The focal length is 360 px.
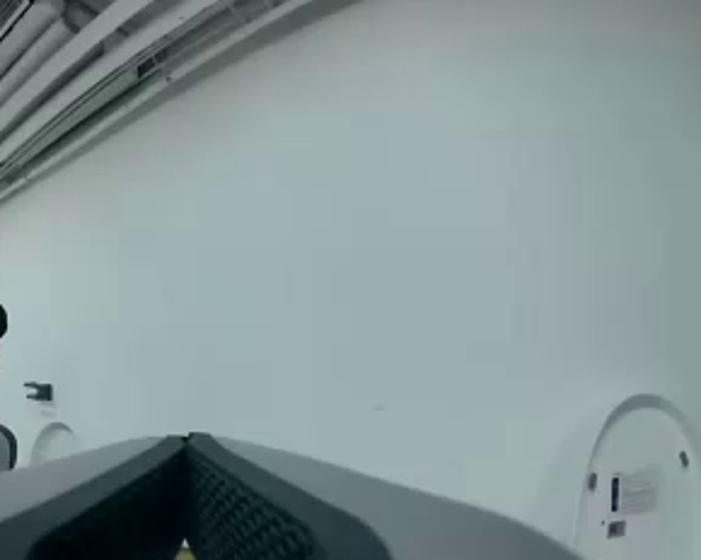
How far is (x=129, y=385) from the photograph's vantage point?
1384mm

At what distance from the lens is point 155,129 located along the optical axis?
5.106 feet

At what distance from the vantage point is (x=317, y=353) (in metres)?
1.21

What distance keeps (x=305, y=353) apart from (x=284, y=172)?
2.171ft

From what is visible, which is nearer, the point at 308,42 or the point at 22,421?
the point at 308,42

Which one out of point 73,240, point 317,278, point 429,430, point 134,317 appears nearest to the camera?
point 429,430

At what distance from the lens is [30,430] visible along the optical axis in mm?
1536

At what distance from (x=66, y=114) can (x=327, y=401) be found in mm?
2051

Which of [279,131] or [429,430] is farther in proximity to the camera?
[279,131]

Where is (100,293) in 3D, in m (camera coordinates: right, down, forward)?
(-1.214, 0.080, 1.514)

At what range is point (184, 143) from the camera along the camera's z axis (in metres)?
1.48

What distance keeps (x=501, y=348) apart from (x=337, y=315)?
491 millimetres

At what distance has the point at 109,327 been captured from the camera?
1466mm

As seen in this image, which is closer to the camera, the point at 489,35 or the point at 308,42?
the point at 489,35

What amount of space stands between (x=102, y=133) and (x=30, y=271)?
3.467ft

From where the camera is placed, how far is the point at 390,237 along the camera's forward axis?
1.20 meters

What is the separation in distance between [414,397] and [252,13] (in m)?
1.59

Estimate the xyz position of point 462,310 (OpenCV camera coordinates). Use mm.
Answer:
(325, 86, 1120)

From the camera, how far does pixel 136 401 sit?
1.36 meters

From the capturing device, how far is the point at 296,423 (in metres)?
1.19

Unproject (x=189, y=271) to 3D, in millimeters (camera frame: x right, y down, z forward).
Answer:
(-638, -32, 1381)

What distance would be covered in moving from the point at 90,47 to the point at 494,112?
161.6 centimetres

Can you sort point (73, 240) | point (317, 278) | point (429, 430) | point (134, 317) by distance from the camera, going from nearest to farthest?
point (429, 430), point (317, 278), point (134, 317), point (73, 240)
